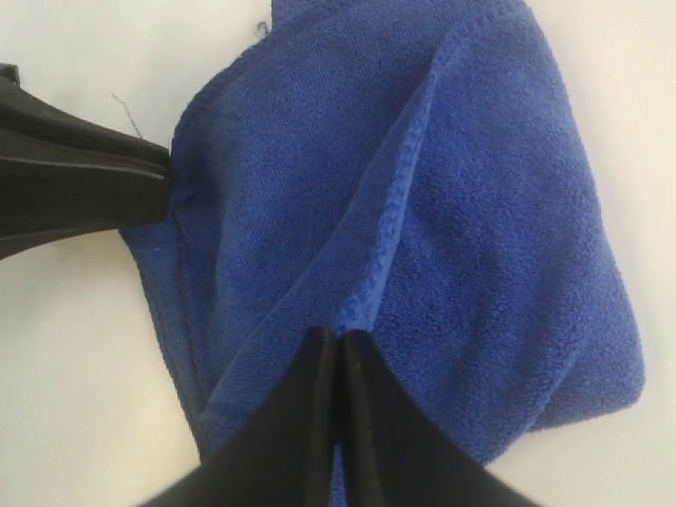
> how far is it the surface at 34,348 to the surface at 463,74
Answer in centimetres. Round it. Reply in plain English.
Around 22cm.
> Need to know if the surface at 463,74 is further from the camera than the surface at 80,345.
no
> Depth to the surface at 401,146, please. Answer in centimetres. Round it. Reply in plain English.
Close to 17cm.
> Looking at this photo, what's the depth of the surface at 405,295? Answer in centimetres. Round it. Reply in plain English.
Estimated at 18cm.
